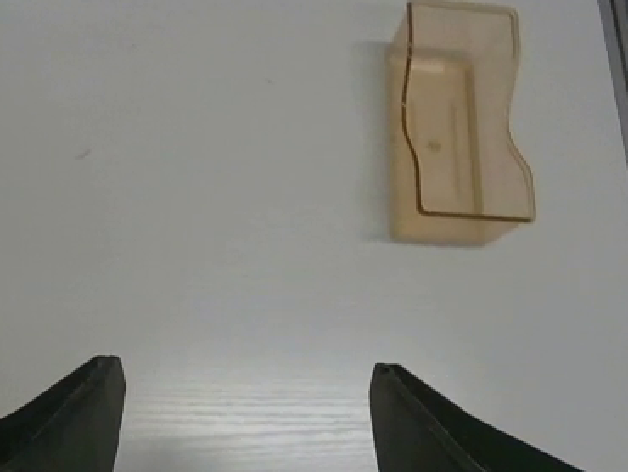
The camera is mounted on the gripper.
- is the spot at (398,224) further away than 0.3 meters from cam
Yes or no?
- Yes.
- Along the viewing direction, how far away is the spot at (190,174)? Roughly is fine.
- 0.47 meters.
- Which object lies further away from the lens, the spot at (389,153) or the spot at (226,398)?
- The spot at (389,153).
